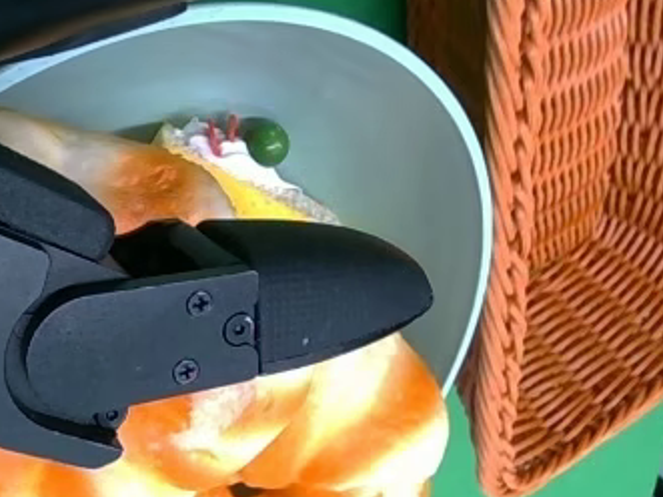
Depth to the surface at (29, 201), please.

From where the picture was taken, the surface at (29, 201) is about 10.7cm away.

Depth ordering question: the surface at (199, 343) in front of the surface at (457, 227) relative to the camera? Reply YES or NO.

YES

closer to camera: the surface at (159, 431) or the surface at (609, 281)?

Of the surface at (159, 431) and the surface at (609, 281), the camera is closer to the surface at (159, 431).

If you measured from the camera, would the surface at (97, 353) or the surface at (95, 483) be closer?

Comparing the surface at (97, 353) and the surface at (95, 483), the smaller distance from the camera belongs to the surface at (97, 353).

